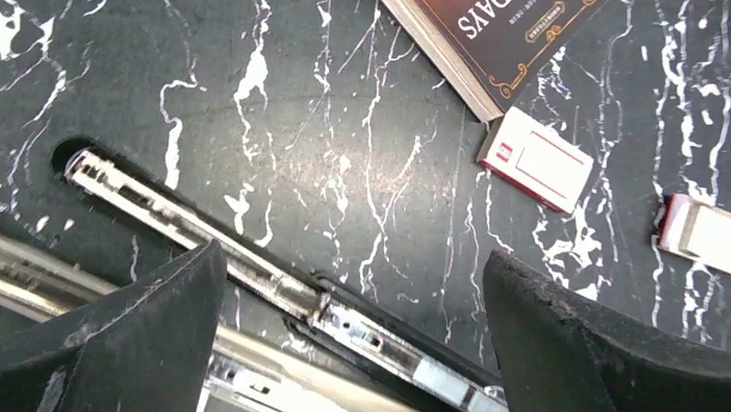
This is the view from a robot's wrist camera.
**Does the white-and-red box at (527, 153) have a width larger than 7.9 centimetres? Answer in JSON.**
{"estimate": false}

